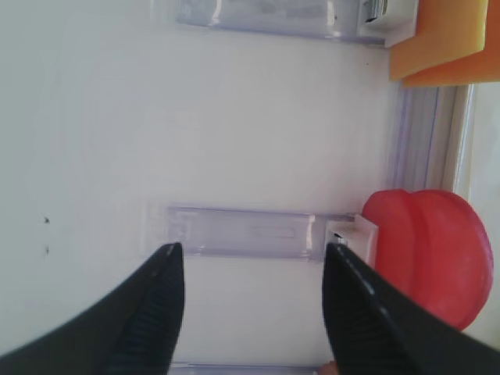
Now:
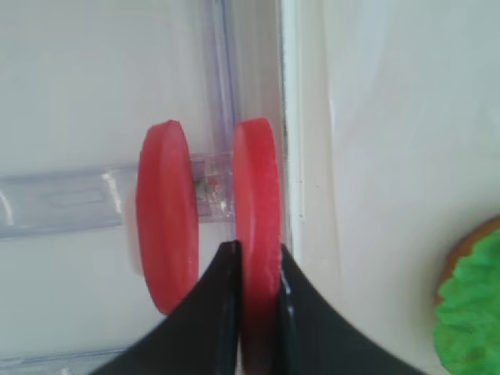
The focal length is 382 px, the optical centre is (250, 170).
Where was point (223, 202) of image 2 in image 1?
hidden
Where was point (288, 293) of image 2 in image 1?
on the gripper
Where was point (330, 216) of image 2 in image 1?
hidden
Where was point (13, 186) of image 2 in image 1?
[232, 215]
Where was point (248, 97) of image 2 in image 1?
[414, 180]
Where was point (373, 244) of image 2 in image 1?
hidden
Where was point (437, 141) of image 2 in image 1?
out of view
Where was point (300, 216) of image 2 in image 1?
hidden
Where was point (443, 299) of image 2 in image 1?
out of view
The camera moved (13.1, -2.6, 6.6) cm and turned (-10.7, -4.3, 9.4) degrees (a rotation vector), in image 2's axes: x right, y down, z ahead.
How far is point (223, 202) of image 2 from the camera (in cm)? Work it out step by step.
Match in image 1: hidden, so can't triangulate
Depth by eye ≈ 20.6 cm
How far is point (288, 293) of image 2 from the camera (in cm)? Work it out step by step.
Match in image 1: it moves with the camera, so can't triangulate
Depth by eye ≈ 8.6 cm
